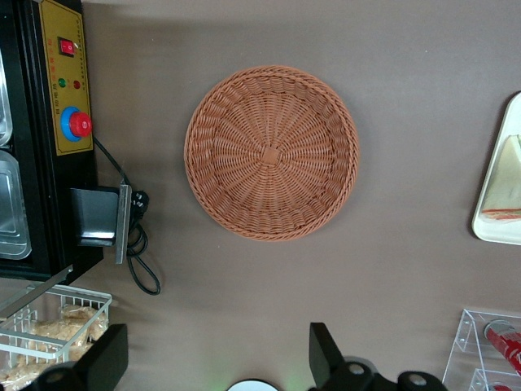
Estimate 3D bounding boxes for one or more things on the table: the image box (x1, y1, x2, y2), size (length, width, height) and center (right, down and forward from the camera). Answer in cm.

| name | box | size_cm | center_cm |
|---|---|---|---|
| brown wicker basket | [184, 66, 359, 241] | [28.2, 28.2, 5.7] | [1.7, -6.7, 55.3] |

